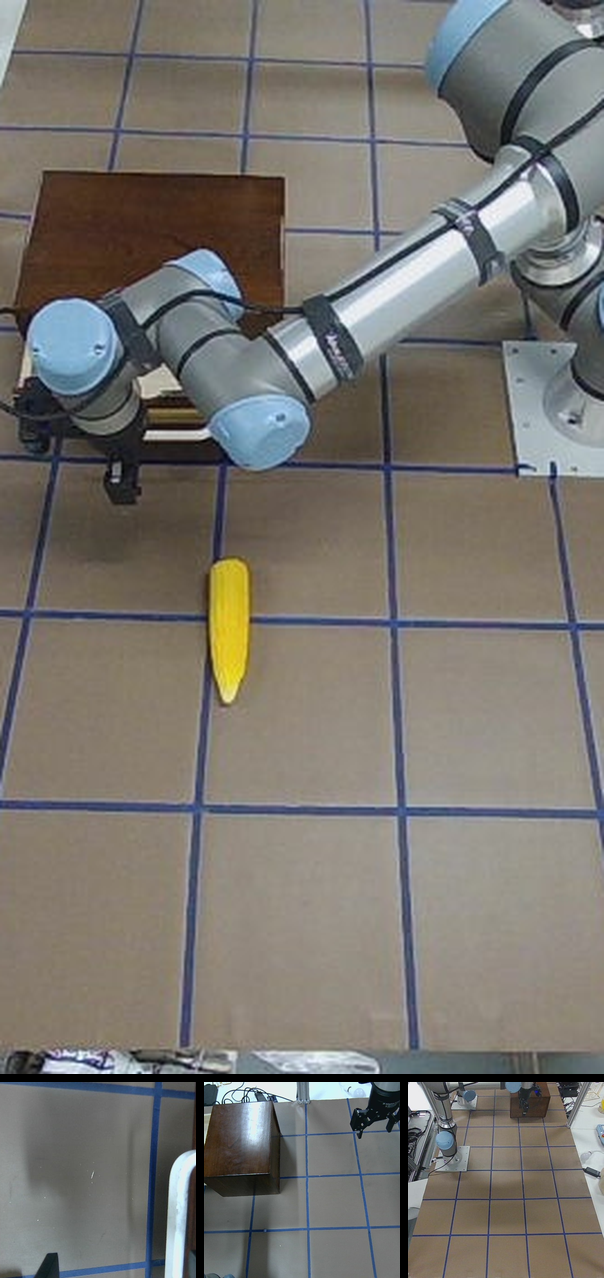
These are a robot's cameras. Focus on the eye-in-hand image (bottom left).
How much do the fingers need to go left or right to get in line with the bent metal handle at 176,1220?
Right: 4.1 centimeters.
